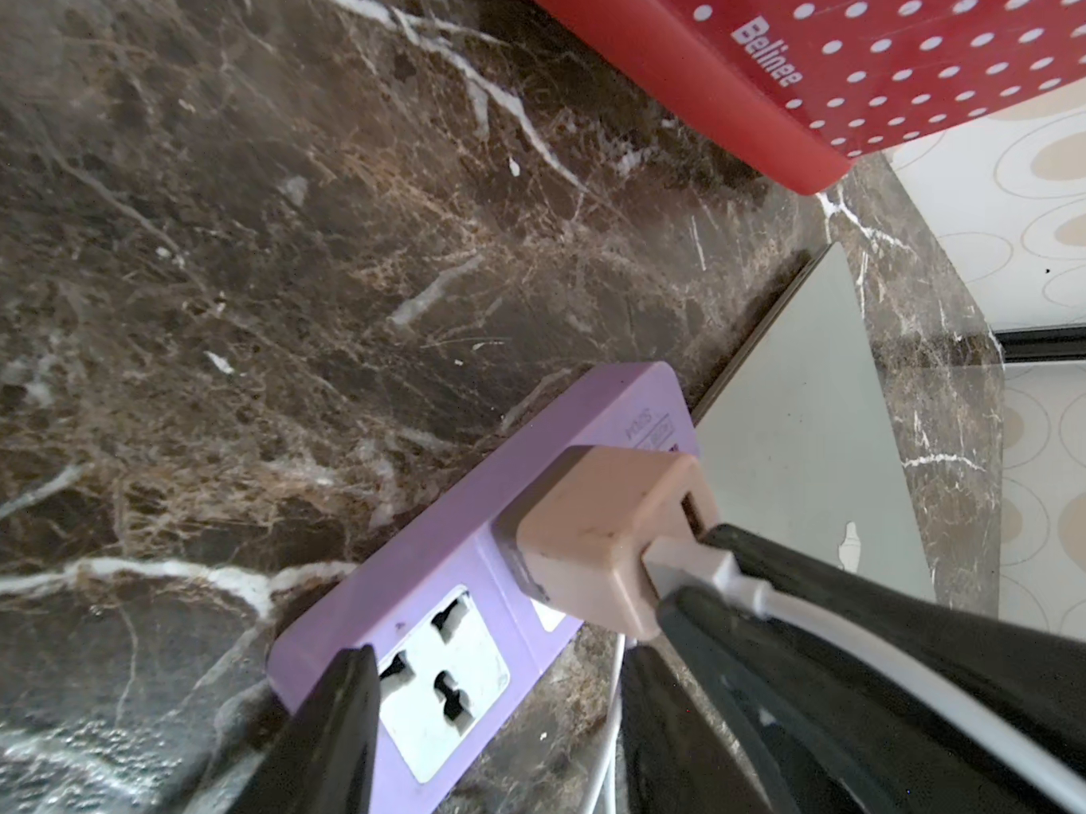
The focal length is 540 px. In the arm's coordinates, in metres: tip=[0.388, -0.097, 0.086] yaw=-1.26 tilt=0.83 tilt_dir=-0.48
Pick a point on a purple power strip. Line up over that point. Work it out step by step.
Purple power strip: pixel (448, 558)
Going straight down, the gripper lands at: (364, 596)
Gap right in the image ≈ 0.020 m
Gap up in the image ≈ 0.008 m
Image right, in the arm's axes = (cos(yaw), sin(yaw)) = (cos(-1.26), sin(-1.26)) = (0.306, -0.952)
Image up, in the arm's axes = (-sin(yaw), cos(yaw)) = (0.952, 0.306)
Move = gap right × image right + gap up × image up = 0.020 × (0.306, -0.952) + 0.008 × (0.952, 0.306) = (0.014, -0.017) m
Goal = tip + move = (0.388, -0.097) + (0.014, -0.017) = (0.402, -0.114) m
Length of the move = √(0.014² + (-0.017)²) = 0.022 m
Lined up before moving (within 0.02 m)? 0.022 ≥ 0.02, so no
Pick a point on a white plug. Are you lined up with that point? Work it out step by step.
White plug: pixel (695, 563)
Going straight down, the gripper lands at: (364, 596)
Gap right in the image ≈ 0.038 m
Gap up in the image ≈ 0.016 m
Image right, in the arm's axes = (cos(yaw), sin(yaw)) = (cos(-1.26), sin(-1.26)) = (0.306, -0.952)
Image up, in the arm's axes = (-sin(yaw), cos(yaw)) = (0.952, 0.306)
Move = gap right × image right + gap up × image up = 0.038 × (0.306, -0.952) + 0.016 × (0.952, 0.306) = (0.027, -0.031) m
Goal = tip + move = (0.388, -0.097) + (0.027, -0.031) = (0.415, -0.128) m
Length of the move = √(0.027² + (-0.031)²) = 0.041 m
Lined up (within 0.02 m)? 0.041 ≥ 0.02, so no
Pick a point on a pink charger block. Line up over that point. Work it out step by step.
Pink charger block: pixel (588, 534)
Going straight down, the gripper lands at: (364, 596)
Gap right in the image ≈ 0.034 m
Gap up in the image ≈ 0.018 m
Image right, in the arm's axes = (cos(yaw), sin(yaw)) = (cos(-1.26), sin(-1.26)) = (0.306, -0.952)
Image up, in the arm's axes = (-sin(yaw), cos(yaw)) = (0.952, 0.306)
Move = gap right × image right + gap up × image up = 0.034 × (0.306, -0.952) + 0.018 × (0.952, 0.306) = (0.028, -0.027) m
Goal = tip + move = (0.388, -0.097) + (0.028, -0.027) = (0.416, -0.124) m
Length of the move = √(0.028² + (-0.027)²) = 0.039 m
Lined up before moving (within 0.02 m)? 0.039 ≥ 0.02, so no
